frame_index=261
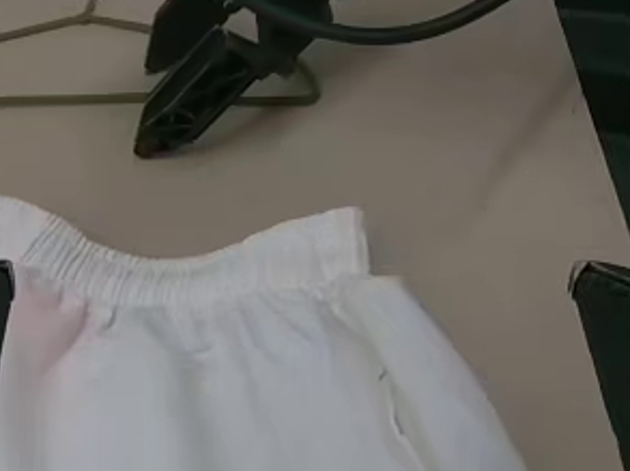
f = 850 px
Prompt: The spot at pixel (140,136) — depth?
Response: The image puts the spot at pixel (140,136) at a depth of 37.5 centimetres.

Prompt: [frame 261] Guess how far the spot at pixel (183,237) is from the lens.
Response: The camera sees the spot at pixel (183,237) at a depth of 34.4 centimetres.

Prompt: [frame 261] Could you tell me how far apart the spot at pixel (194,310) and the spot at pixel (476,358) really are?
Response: The vector from the spot at pixel (194,310) to the spot at pixel (476,358) has a length of 10.0 centimetres.

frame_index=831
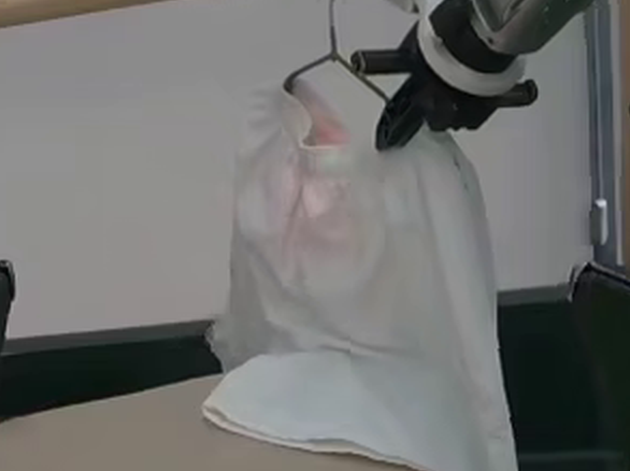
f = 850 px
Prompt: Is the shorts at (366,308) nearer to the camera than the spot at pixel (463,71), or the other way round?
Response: Comparing the spot at pixel (463,71) and the shorts at (366,308), the smaller distance from the camera belongs to the spot at pixel (463,71).

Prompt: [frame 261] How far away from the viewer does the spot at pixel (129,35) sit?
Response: Along the camera's viewing axis, the spot at pixel (129,35) is 46.0 centimetres out.

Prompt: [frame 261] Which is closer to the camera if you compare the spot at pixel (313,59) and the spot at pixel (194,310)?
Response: Between the spot at pixel (194,310) and the spot at pixel (313,59), the nearer to the camera turns out to be the spot at pixel (194,310).

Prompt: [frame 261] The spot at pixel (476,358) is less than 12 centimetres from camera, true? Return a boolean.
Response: False

